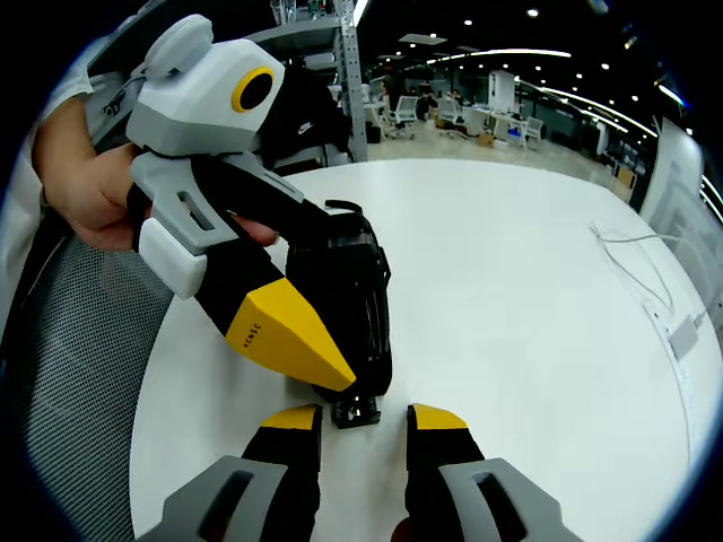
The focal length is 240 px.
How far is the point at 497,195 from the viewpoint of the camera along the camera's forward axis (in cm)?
31.2

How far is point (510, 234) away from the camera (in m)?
0.240

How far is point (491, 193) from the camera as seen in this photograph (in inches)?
12.40

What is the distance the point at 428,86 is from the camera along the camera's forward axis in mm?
3495

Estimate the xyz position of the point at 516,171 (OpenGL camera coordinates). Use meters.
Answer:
(0.347, 0.265, -0.418)

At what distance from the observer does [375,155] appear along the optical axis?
97.89 inches

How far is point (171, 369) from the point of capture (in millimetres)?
143

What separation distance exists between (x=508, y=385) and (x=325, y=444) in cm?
11.9

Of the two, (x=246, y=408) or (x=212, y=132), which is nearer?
(x=212, y=132)

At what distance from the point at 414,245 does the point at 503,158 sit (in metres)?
3.232

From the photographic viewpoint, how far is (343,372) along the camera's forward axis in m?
0.084

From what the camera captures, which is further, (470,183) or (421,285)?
(470,183)

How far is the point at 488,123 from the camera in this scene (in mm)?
2710

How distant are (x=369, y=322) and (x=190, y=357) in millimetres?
159

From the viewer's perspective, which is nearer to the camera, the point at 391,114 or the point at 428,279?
the point at 428,279

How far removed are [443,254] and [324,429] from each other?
0.178m

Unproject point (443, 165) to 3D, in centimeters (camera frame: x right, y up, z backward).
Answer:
(15.3, 23.7, -40.5)

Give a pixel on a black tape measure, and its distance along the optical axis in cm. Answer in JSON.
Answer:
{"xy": [351, 281], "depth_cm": 9.6}
